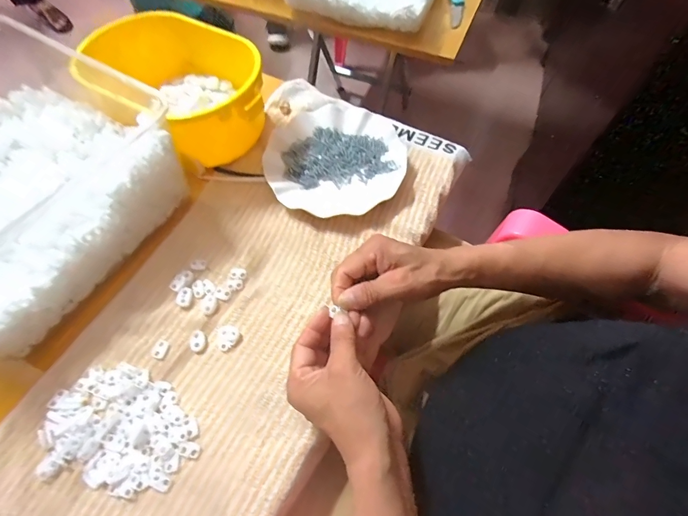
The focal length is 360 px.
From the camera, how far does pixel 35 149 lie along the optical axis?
43.2 cm

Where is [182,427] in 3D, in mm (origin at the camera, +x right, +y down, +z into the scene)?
(-152, 160, 339)

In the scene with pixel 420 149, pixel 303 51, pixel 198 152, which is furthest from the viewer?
pixel 303 51

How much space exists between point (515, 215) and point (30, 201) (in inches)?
22.97

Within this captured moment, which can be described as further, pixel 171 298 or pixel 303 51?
pixel 303 51

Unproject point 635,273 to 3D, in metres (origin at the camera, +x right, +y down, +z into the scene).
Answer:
(0.281, 0.015, 0.345)

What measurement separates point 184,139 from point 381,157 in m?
0.25

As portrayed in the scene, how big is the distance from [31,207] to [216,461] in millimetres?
342

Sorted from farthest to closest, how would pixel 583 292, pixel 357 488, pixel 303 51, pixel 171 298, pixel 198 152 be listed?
pixel 303 51, pixel 198 152, pixel 171 298, pixel 583 292, pixel 357 488

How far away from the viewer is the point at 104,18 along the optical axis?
5.387ft

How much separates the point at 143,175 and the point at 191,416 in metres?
0.25

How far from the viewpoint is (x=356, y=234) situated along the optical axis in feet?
1.45

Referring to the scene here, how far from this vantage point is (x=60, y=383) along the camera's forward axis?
362 millimetres

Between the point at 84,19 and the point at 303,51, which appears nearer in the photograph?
the point at 303,51

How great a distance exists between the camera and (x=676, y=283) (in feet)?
1.07

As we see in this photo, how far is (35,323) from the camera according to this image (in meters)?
0.35

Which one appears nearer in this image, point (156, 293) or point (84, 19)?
point (156, 293)

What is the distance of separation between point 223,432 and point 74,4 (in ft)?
6.74

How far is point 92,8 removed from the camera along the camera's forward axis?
1.60m

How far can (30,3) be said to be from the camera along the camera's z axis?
4.859ft

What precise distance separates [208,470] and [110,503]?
0.09 m

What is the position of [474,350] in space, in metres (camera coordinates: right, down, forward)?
(0.147, 0.104, 0.404)

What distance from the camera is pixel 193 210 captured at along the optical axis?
0.47 metres
